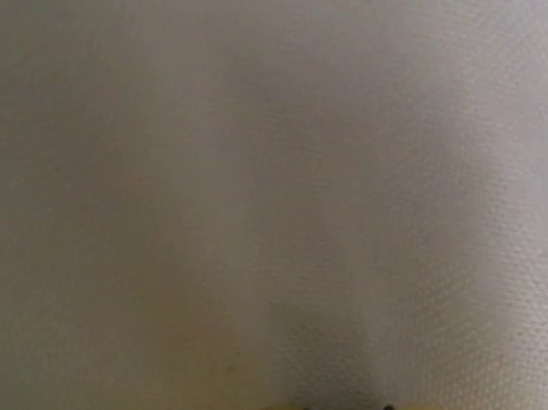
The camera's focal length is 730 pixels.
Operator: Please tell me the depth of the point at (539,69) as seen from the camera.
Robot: 3.8 in
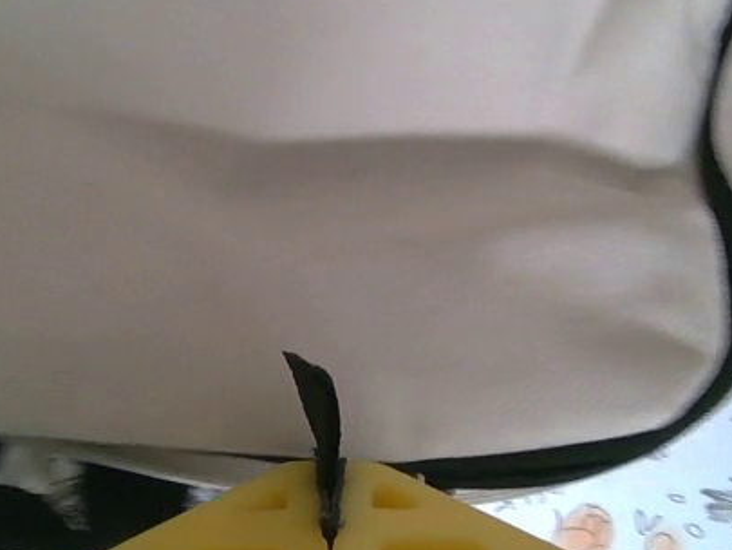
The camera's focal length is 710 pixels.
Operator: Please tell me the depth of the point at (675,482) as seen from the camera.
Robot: 8.6 in
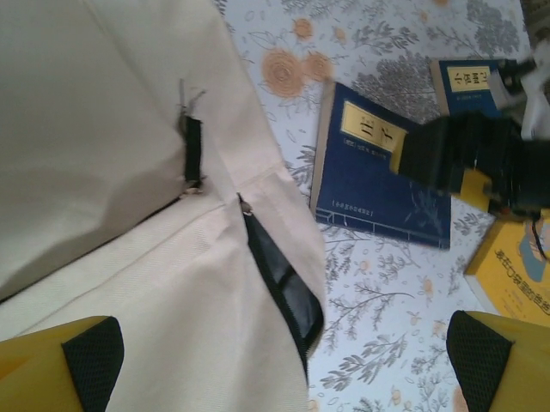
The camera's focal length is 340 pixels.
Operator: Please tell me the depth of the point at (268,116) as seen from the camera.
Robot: 11.5 in
